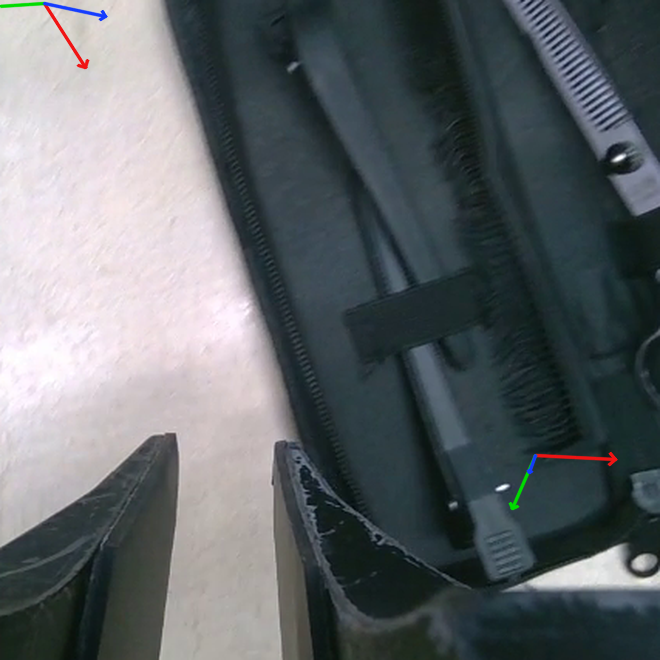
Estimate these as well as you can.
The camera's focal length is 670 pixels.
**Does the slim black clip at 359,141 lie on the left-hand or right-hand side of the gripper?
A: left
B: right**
B

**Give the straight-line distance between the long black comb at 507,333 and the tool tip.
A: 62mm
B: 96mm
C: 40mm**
B

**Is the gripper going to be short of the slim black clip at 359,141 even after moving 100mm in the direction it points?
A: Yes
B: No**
B

